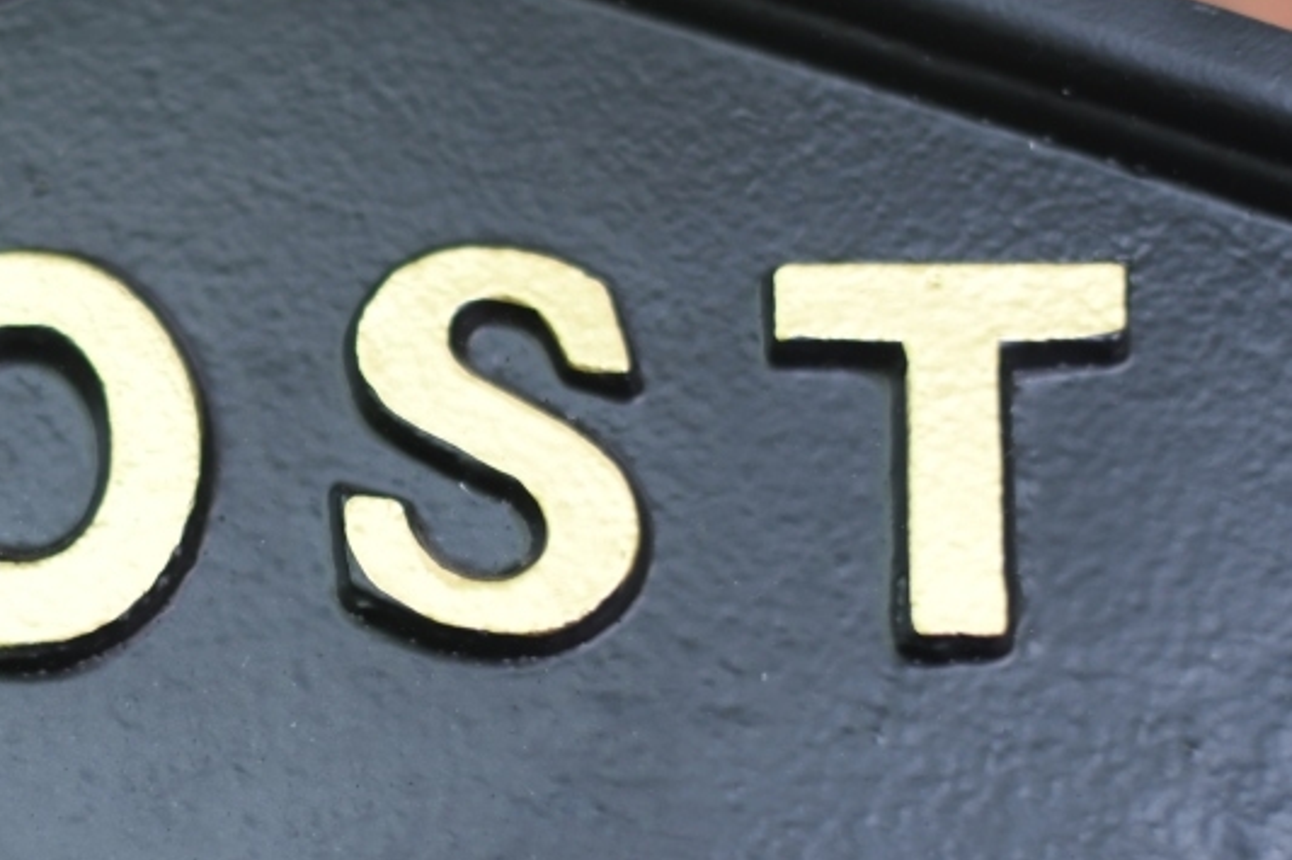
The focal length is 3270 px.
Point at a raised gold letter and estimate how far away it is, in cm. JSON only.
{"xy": [129, 471], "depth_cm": 28.8}
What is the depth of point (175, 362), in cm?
28.9
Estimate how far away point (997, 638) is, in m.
0.284
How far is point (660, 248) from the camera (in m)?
0.291
